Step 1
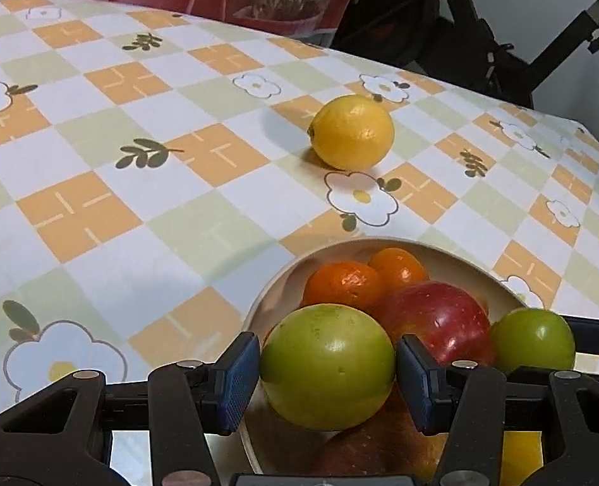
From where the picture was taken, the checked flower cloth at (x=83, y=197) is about 26 cm away.
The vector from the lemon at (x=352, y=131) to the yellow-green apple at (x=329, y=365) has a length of 21 cm.
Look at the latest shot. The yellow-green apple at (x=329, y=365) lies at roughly 14 cm from the camera.
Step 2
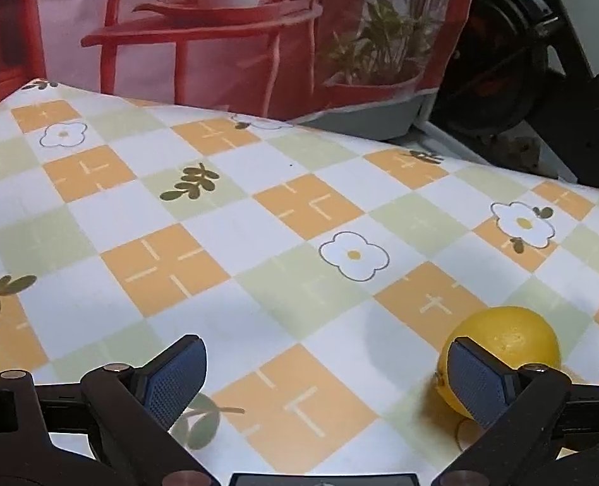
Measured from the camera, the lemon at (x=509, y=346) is 19 cm away.
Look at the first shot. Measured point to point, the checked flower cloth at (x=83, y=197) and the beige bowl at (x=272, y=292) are 13 cm apart.
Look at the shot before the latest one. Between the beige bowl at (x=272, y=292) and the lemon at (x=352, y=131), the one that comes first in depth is the beige bowl.
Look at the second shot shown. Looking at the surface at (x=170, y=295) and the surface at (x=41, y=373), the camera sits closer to the surface at (x=41, y=373).
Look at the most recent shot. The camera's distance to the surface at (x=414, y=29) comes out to 102 cm.
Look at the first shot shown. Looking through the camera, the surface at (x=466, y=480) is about 6 cm away.
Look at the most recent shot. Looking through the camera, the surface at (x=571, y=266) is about 32 cm away.
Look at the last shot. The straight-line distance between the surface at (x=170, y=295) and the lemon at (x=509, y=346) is 17 cm.
